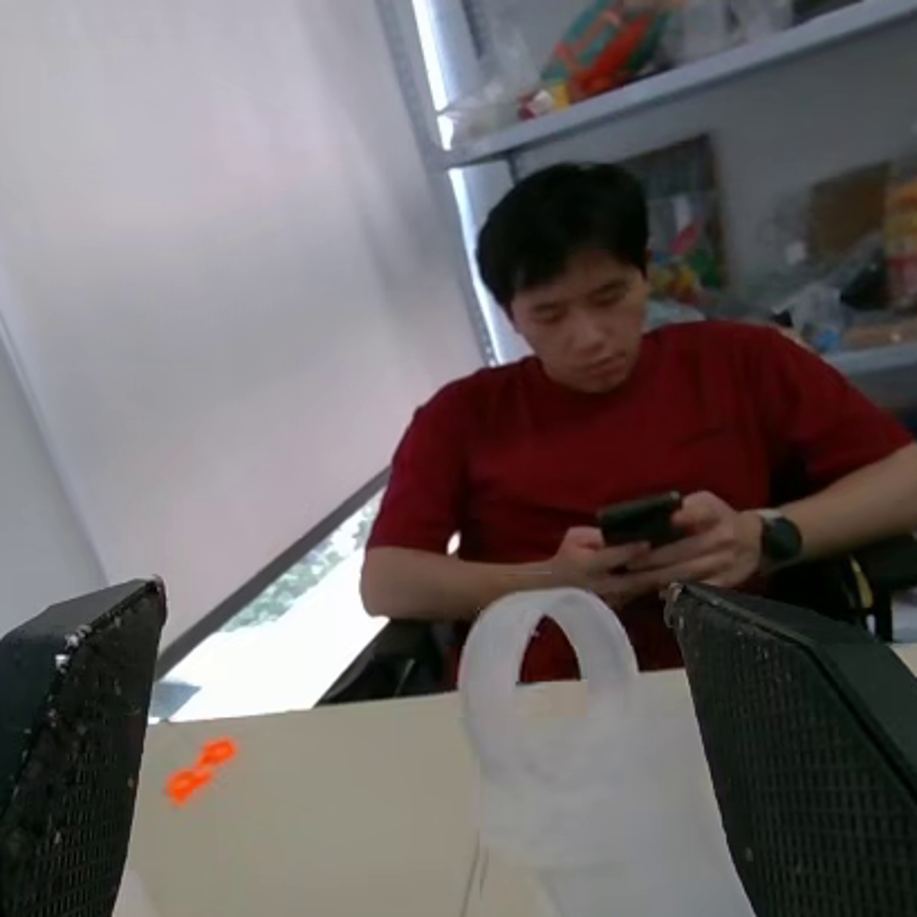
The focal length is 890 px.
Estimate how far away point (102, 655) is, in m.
0.081
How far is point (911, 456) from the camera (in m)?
0.934
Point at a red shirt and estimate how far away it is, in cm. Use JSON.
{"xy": [512, 458], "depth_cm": 105.0}
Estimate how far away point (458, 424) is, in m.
1.097
